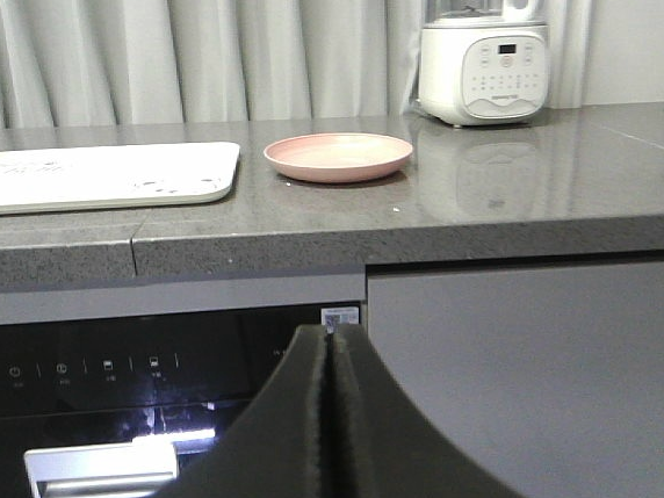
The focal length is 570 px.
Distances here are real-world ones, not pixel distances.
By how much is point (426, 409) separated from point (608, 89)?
85.3cm

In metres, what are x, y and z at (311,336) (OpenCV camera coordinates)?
(-0.004, 0.017, 0.111)

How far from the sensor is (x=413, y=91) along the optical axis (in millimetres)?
1140

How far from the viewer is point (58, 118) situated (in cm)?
113.4

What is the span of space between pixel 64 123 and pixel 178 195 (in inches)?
25.24

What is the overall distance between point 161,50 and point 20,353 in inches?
26.63

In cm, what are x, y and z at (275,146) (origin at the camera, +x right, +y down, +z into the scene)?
(-7.8, -14.1, 79.1)

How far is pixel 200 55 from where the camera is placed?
110.3 centimetres

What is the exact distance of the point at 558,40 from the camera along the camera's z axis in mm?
1114

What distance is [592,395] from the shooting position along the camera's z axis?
0.67 meters

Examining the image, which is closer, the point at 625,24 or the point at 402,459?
the point at 402,459

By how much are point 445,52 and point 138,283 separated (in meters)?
0.65

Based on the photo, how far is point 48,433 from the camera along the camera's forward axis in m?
0.64

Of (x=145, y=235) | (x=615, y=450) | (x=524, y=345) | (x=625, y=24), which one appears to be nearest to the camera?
(x=145, y=235)

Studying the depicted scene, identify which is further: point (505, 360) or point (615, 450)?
point (615, 450)

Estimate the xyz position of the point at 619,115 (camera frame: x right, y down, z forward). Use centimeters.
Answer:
(53.1, -24.7, 106.4)

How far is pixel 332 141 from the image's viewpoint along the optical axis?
0.84m

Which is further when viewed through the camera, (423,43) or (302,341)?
(423,43)

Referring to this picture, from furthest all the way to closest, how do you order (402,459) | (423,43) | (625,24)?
(625,24) > (423,43) > (402,459)

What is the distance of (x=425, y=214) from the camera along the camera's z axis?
1.965 feet

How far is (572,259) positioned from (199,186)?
43.3cm

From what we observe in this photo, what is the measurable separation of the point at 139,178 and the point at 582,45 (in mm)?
881

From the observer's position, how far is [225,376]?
0.63 m
